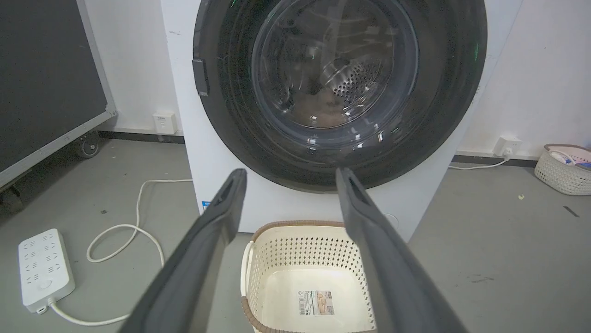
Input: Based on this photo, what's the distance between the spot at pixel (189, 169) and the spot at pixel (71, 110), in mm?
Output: 492 mm
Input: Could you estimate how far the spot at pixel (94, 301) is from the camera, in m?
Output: 0.504 m
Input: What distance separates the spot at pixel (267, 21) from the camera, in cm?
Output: 38.9 cm
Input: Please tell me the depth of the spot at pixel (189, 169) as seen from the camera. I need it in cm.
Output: 96.8 cm
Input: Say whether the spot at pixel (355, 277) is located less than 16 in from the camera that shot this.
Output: No
